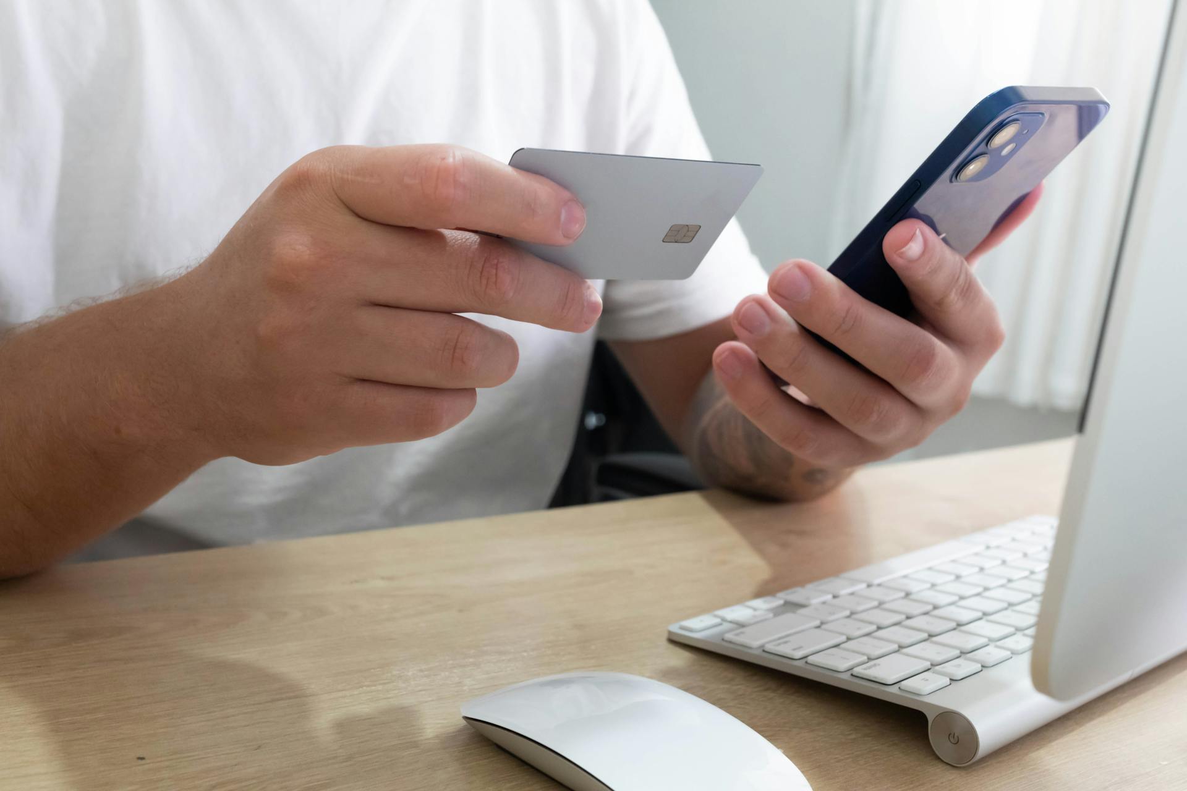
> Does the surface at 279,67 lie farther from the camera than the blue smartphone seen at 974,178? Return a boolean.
True
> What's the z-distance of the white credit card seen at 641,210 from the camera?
Approx. 42.7 centimeters.
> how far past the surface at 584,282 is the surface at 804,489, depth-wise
Approx. 22.0 centimeters.
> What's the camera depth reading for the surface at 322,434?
Approx. 46.7 centimeters.
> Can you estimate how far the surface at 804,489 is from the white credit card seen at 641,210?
Approx. 29.5 centimeters.
